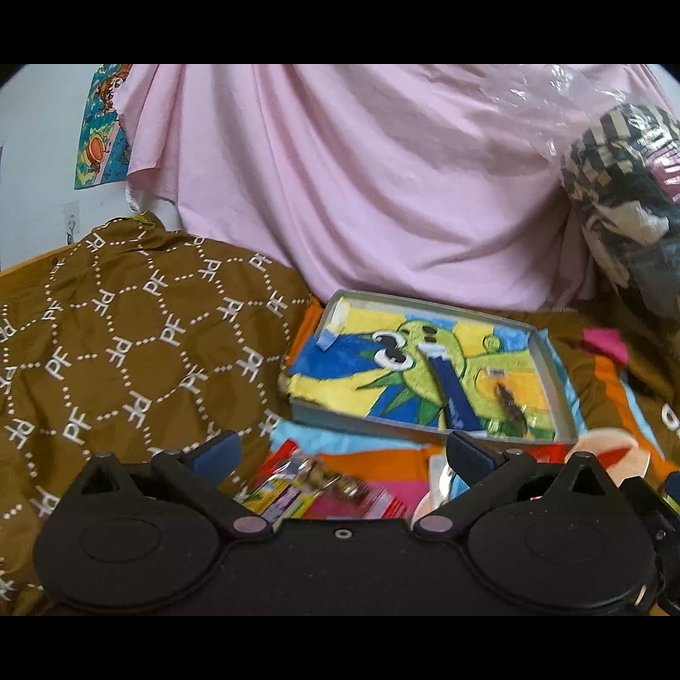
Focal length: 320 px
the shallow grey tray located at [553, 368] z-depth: 402 millimeters
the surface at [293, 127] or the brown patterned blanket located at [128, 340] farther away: the surface at [293, 127]
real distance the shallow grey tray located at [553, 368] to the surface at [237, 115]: 636 millimeters
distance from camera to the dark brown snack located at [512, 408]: 363 millimeters
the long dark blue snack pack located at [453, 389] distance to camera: 382 millimeters
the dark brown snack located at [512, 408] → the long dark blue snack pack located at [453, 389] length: 85 millimeters
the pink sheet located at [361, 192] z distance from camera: 491 millimeters
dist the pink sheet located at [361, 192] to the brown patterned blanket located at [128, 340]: 426 millimeters
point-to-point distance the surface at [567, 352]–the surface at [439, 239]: 289 millimeters
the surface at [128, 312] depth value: 309 millimeters
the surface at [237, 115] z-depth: 385 millimeters
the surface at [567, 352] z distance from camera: 412 millimeters
